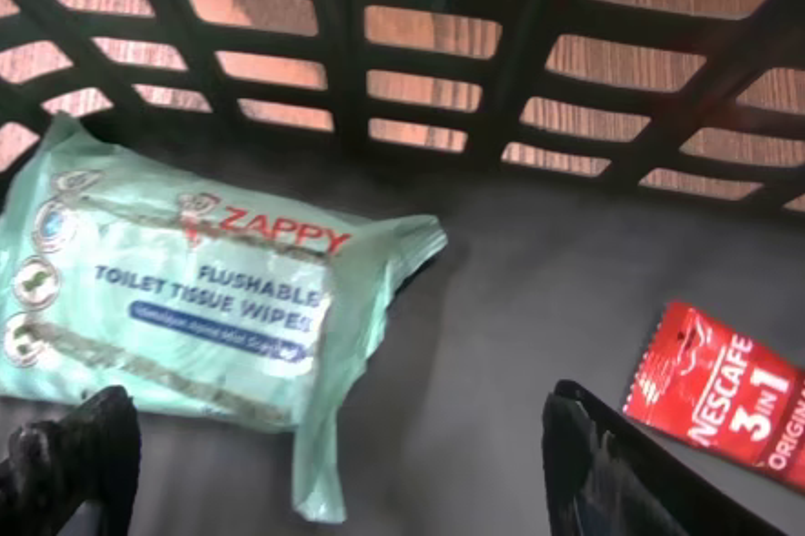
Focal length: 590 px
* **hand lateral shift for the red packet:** Right 104 mm
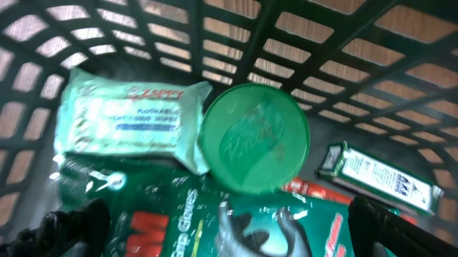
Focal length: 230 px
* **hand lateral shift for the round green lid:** Right 16 mm
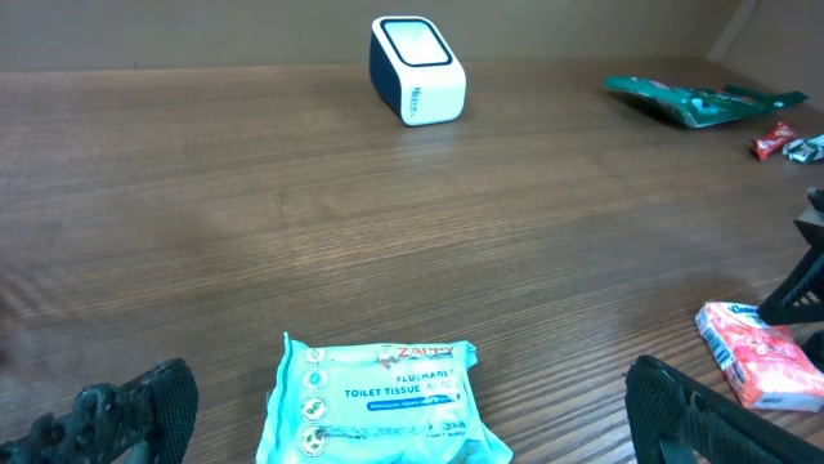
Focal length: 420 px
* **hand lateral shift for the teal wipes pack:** Left 20 mm
